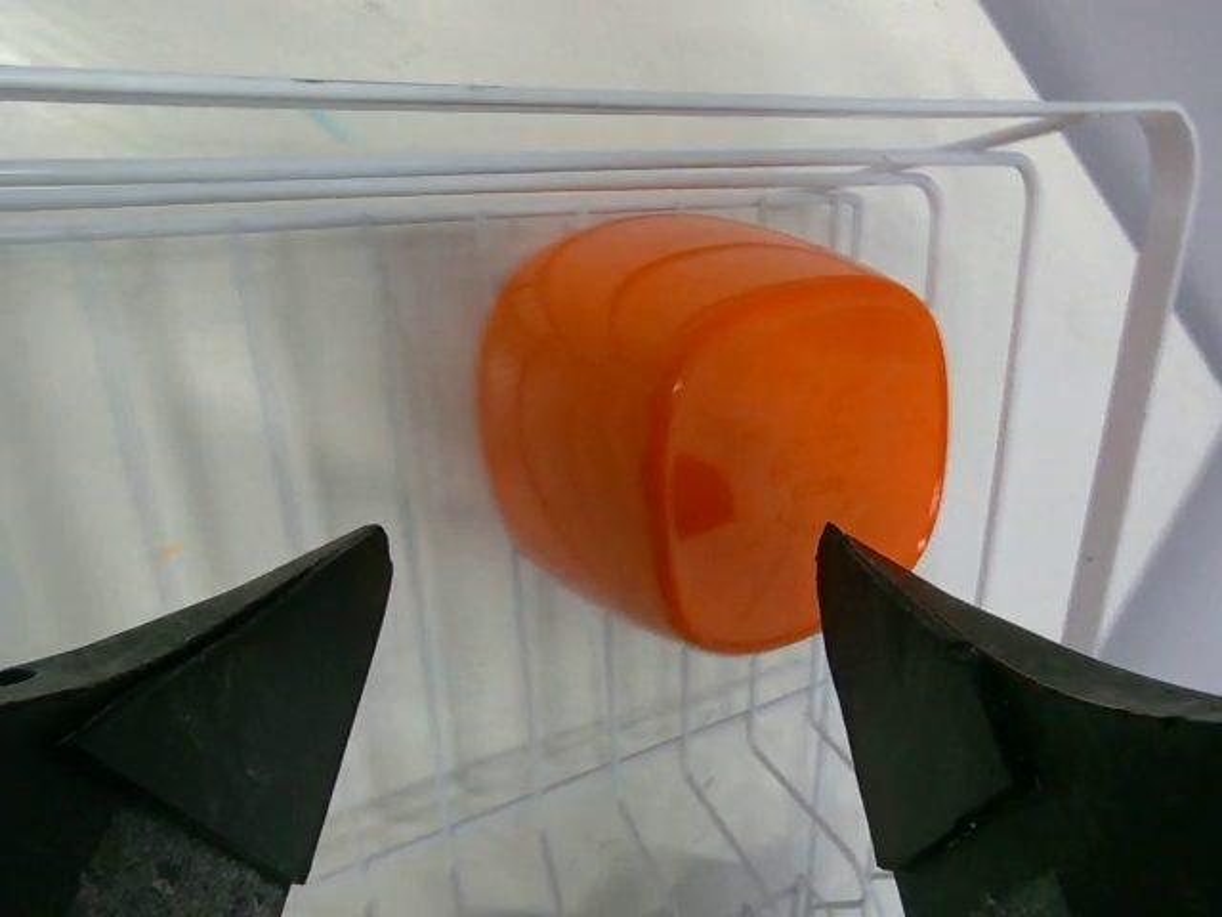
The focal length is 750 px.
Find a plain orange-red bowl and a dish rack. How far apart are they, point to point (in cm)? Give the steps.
Plain orange-red bowl: at (711, 390), depth ≈ 14.9 cm
Dish rack: at (239, 335), depth ≈ 19.2 cm
Offset across the image ≈ 11.8 cm
Depth offset = 19.2 − 14.9 = 4.3 cm
Distance = √(offset across the image² + depth offset²) = √(11.8² + 4.3²) = 12.6 cm
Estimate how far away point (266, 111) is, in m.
0.181
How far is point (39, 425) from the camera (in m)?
0.177
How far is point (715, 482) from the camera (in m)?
0.155
